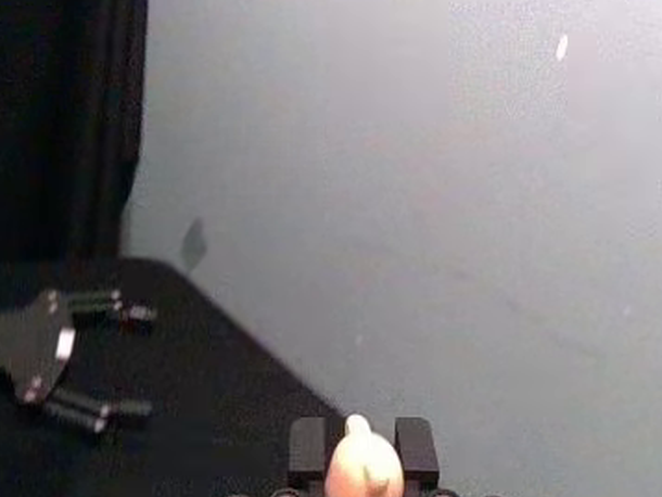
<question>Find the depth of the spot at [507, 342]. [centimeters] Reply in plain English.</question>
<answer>From where the picture was taken, the spot at [507, 342] is about 53.6 cm away.</answer>
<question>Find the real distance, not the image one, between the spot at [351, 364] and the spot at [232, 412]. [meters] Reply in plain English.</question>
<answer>A string stretched from the spot at [351, 364] to the spot at [232, 412] would measure 0.116 m.</answer>
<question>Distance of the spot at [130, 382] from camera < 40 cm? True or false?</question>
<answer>False.</answer>
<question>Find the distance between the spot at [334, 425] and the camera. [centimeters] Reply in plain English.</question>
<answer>The z-distance from the camera to the spot at [334, 425] is 66.4 cm.</answer>
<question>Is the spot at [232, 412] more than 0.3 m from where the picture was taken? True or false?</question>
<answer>True.</answer>
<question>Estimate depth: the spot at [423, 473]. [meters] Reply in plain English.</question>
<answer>In this image, the depth of the spot at [423, 473] is roughly 0.147 m.</answer>
